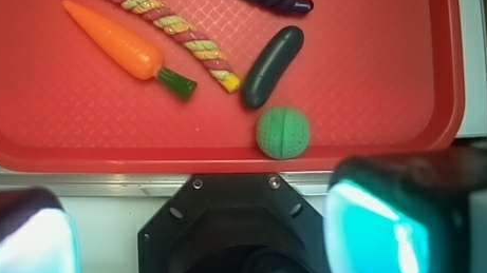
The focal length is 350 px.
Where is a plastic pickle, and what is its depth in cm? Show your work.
Pixel: (272, 66)
Opposite edges: (245, 104), (296, 27)
Apparent size = √((296 - 245)² + (104 - 27)²) = 92 px
Real size ≈ 7.1 cm
Distance from the camera = focal length × real size / apparent size = 350 × 7.1 / 92 = 27.0 cm
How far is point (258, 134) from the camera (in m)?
0.258
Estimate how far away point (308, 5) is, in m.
0.273
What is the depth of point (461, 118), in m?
0.267
